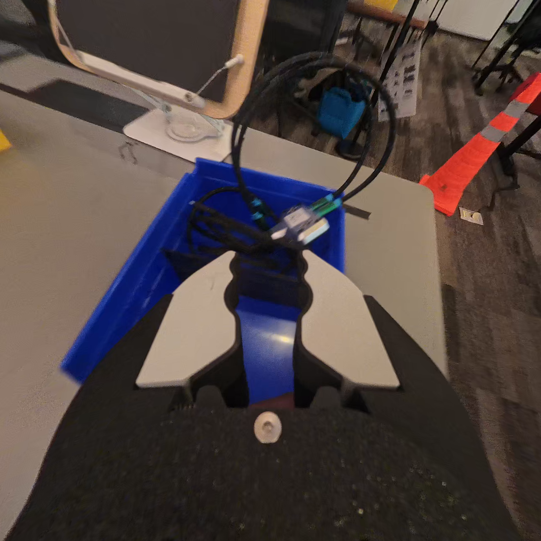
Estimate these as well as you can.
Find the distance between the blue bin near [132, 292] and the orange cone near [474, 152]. Best guess: 73.2 inches.
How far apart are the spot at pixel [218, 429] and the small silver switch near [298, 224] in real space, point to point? Straight line: 9.7 inches.
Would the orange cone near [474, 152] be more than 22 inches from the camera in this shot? yes
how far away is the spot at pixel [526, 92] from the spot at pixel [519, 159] roughly 57.6 inches
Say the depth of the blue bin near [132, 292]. Around 8.9 inches.
